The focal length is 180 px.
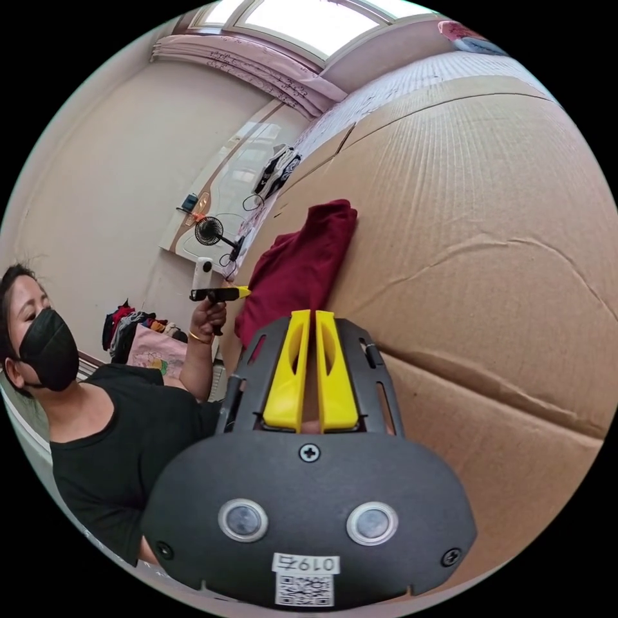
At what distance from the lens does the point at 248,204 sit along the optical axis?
1464 mm

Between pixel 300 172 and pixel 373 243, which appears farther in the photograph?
pixel 300 172

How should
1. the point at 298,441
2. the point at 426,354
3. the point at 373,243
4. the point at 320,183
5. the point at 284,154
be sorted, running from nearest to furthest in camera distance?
the point at 298,441 < the point at 426,354 < the point at 373,243 < the point at 320,183 < the point at 284,154

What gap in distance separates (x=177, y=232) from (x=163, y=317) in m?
0.89

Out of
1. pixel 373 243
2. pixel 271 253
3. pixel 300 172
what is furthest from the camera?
pixel 300 172

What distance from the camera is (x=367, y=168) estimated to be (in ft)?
1.04

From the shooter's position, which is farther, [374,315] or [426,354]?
[374,315]

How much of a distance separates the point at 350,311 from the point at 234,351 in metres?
0.47

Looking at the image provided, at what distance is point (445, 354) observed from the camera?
12.4cm

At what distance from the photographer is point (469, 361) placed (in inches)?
4.17

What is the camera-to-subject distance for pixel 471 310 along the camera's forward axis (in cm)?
11.5

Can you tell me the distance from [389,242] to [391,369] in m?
0.16

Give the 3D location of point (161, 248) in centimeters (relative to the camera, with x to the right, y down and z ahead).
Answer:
(-147.2, -66.6, 136.8)

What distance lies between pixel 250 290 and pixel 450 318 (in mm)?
469

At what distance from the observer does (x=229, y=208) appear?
149.7 cm

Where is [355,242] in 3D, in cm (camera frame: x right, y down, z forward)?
(7.2, -11.3, 26.3)

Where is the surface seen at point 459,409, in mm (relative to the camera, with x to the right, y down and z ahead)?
(116, 73, 99)

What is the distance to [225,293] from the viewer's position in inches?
17.85

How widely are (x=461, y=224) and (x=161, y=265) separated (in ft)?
7.15

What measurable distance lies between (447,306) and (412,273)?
5.5 centimetres

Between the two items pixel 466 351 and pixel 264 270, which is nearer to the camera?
pixel 466 351

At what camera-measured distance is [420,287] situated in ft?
0.53

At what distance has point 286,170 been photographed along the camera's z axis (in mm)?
1118
